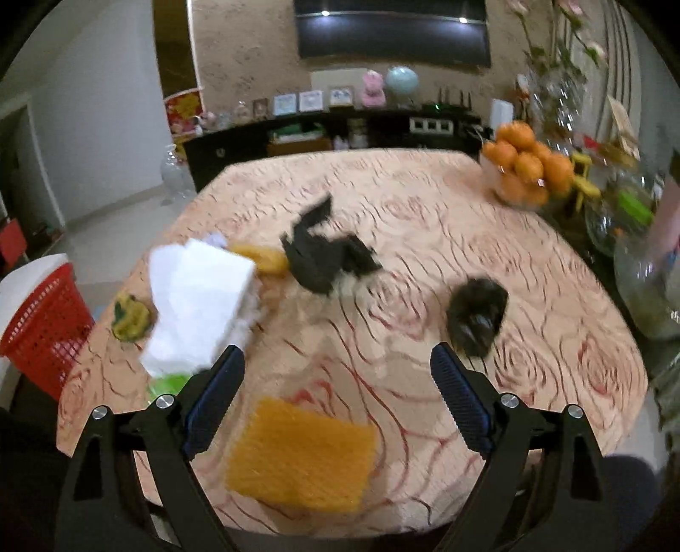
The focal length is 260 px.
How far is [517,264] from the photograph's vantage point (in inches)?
9.88

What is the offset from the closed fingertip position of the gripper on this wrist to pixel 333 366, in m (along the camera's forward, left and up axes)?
(0.056, 0.004, -0.027)

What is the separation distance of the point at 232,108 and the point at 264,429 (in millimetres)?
1683

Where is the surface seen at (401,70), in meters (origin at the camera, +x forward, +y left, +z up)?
(1.047, -0.345, 1.124)

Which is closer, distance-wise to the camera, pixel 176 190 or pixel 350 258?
pixel 350 258

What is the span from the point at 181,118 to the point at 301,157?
1.614 m

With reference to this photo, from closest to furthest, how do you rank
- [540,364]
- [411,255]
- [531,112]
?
1. [540,364]
2. [411,255]
3. [531,112]

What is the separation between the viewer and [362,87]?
3.625 ft

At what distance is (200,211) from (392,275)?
36.8cm

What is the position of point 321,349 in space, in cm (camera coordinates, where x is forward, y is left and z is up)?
(19.8, 1.2, -5.4)

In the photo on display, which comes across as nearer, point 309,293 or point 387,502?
point 387,502

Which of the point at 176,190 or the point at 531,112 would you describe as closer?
the point at 531,112

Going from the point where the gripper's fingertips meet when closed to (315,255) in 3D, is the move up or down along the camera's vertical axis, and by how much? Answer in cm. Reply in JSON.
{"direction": "up", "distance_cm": 5.6}

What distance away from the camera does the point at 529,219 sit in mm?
322

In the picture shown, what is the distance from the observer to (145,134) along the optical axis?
1477 millimetres

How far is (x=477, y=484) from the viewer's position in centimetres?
4.1

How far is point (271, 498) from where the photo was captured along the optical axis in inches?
3.85

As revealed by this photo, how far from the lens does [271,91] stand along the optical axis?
1.375 m

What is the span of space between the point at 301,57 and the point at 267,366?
5.500ft

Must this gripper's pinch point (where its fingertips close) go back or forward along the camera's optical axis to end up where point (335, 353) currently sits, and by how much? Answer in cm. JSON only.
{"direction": "forward", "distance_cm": 6.5}

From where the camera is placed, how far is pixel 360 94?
1.137 m

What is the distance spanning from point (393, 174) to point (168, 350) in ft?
1.516

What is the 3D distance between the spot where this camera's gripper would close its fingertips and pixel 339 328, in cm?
8.2

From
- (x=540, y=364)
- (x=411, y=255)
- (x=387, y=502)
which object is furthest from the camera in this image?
(x=411, y=255)

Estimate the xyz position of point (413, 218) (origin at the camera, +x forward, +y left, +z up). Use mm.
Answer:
(336, -101, 82)

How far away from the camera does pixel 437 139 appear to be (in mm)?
1137

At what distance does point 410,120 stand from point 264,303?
1.292 m
